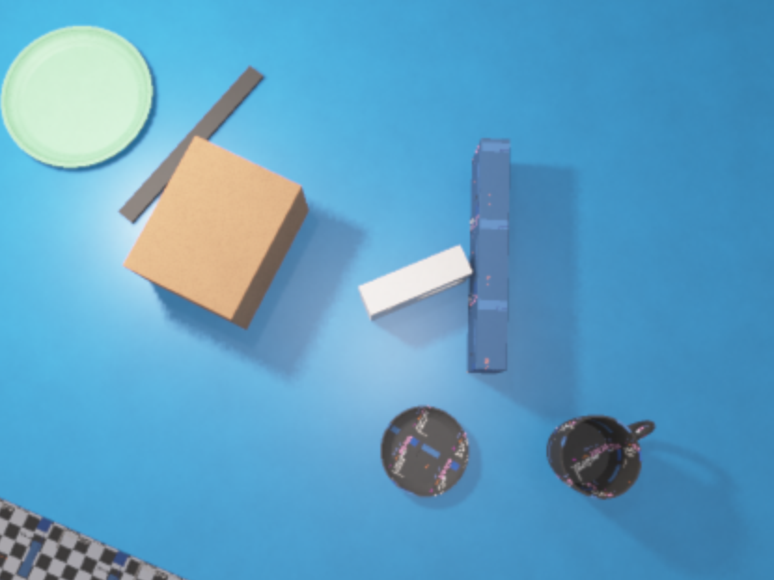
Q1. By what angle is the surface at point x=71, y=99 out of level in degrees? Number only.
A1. 0

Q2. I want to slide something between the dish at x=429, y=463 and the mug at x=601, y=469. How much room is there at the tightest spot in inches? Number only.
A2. 3

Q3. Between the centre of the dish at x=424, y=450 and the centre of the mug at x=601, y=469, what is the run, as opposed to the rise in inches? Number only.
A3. 7

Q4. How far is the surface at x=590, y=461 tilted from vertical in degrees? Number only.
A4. 90

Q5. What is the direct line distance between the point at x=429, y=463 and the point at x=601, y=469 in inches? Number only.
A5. 7

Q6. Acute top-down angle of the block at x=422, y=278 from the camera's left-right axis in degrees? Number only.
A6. 23

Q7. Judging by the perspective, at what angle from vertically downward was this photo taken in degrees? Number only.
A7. 10

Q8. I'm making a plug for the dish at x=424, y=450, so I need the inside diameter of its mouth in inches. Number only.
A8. 4

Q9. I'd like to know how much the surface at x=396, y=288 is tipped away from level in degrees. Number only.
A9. 0

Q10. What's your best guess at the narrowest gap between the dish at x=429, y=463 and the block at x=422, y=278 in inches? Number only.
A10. 4

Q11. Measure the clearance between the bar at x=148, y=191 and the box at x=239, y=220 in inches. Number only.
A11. 1

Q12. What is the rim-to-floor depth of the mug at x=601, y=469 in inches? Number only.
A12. 3

